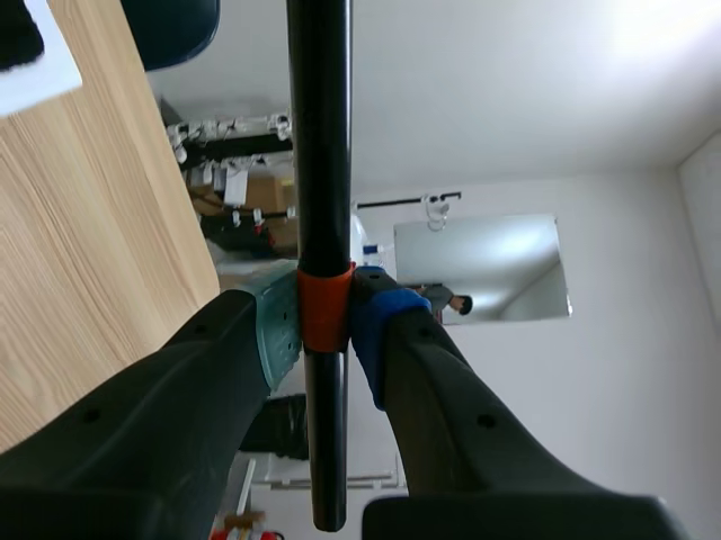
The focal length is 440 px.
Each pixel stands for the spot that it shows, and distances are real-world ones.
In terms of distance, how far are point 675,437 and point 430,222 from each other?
1651mm

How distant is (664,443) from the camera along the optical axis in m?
2.142

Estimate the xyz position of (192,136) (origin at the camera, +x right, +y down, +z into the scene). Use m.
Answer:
(-0.709, -0.530, 1.771)

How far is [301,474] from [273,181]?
1.495 metres

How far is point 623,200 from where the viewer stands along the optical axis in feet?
8.006

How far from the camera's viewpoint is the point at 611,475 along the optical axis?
7.055ft

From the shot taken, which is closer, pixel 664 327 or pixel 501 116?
pixel 501 116

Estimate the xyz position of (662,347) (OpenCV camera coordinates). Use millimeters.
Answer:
(1517, 409, 2237)

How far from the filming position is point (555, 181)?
99.29 inches

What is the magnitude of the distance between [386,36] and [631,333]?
1900 millimetres

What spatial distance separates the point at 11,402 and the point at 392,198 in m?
2.432

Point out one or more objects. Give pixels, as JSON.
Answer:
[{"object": "rod", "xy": [320, 146]}]

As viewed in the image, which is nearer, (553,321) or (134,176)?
(134,176)

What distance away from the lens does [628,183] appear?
8.070ft

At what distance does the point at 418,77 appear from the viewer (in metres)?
1.686

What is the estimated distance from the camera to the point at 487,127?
2.030 meters

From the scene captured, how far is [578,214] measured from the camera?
2.464 m

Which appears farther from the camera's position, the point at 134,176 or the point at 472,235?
the point at 472,235
